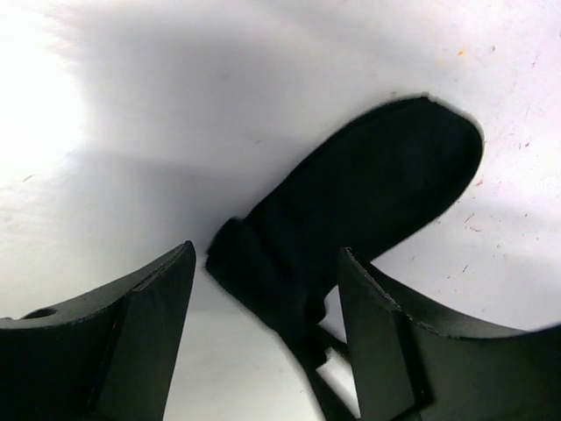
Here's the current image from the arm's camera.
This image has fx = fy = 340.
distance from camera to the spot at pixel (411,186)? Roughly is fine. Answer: about 21 centimetres
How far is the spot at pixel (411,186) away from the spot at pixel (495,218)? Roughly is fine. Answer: about 10 centimetres
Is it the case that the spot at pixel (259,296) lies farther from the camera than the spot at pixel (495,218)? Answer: no
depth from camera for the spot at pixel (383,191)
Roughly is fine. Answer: about 20 centimetres
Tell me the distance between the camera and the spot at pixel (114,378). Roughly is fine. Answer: about 8 centimetres
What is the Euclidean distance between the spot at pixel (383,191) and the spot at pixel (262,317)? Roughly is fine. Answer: about 10 centimetres
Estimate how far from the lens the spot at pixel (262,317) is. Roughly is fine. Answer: about 20 centimetres
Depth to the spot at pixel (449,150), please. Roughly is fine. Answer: about 20 centimetres
